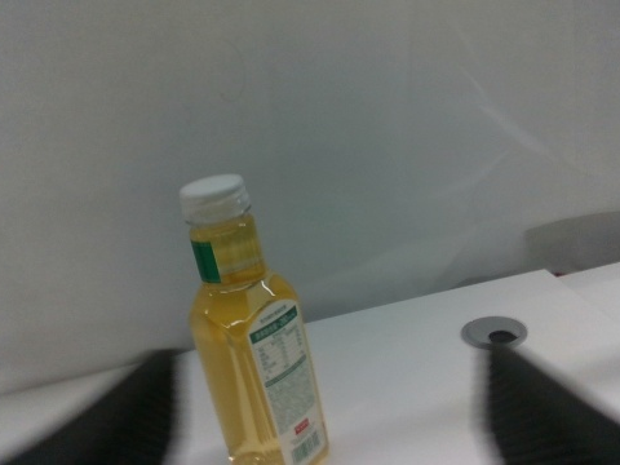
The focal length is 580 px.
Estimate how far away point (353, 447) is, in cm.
40.9
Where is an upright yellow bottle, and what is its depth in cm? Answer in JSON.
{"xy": [252, 354], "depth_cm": 34.6}
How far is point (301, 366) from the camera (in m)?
0.371
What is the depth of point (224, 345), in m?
0.346
